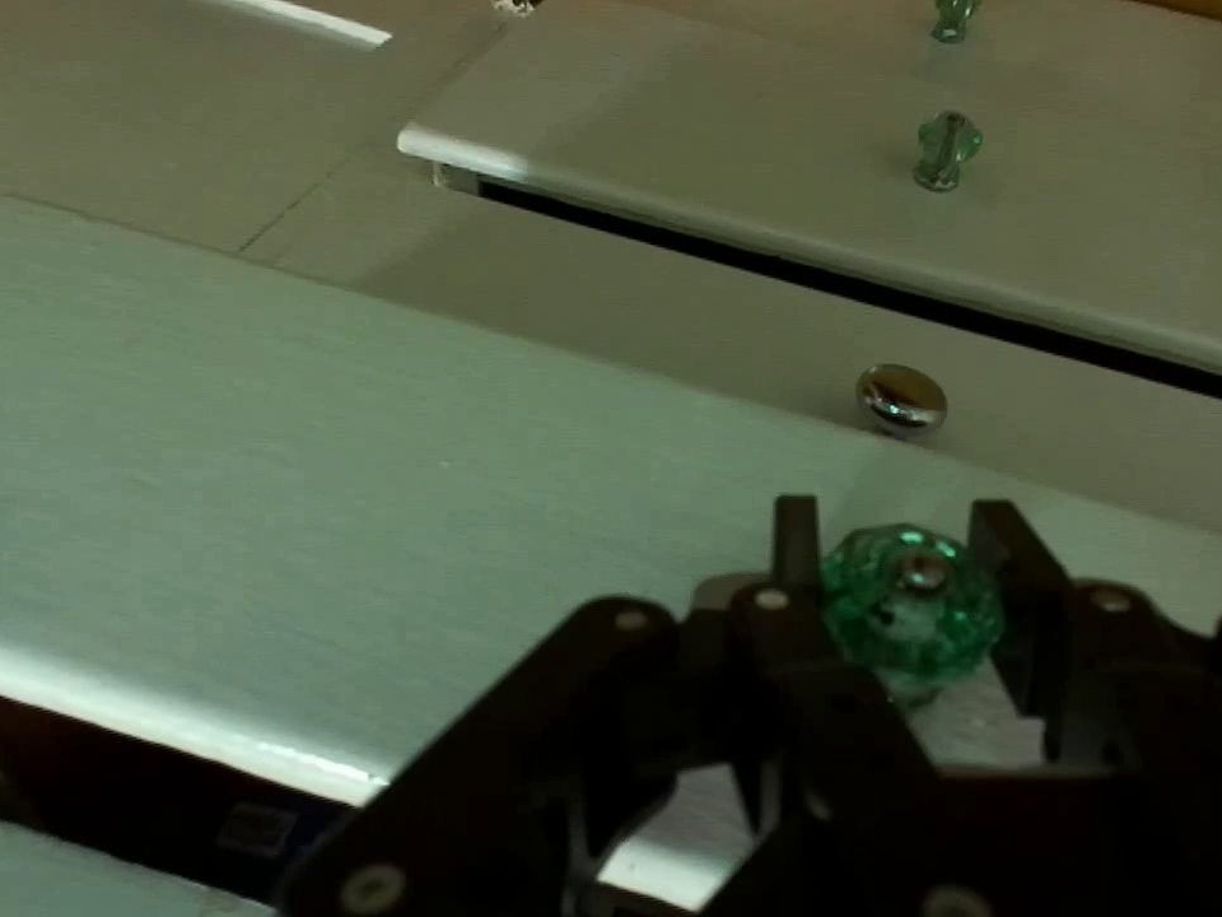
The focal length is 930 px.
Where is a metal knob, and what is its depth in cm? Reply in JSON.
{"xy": [900, 399], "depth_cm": 30.4}
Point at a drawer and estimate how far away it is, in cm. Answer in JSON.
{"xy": [1122, 237], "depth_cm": 43.1}
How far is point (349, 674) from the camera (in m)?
0.152
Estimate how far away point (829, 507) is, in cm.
19.3
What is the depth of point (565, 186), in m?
0.400
